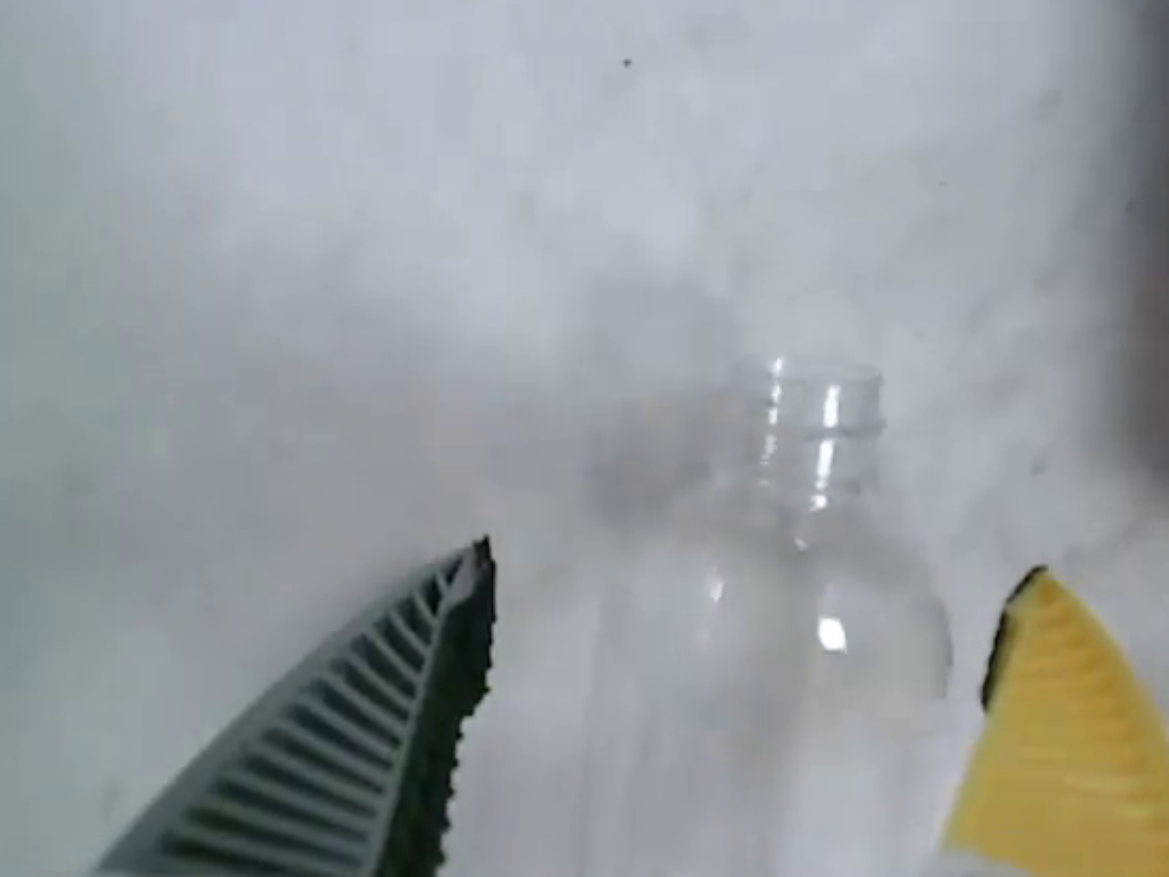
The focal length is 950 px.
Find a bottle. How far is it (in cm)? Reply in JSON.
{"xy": [774, 640], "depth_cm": 13.9}
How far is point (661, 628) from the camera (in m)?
0.139
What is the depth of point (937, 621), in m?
0.138
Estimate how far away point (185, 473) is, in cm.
13.9
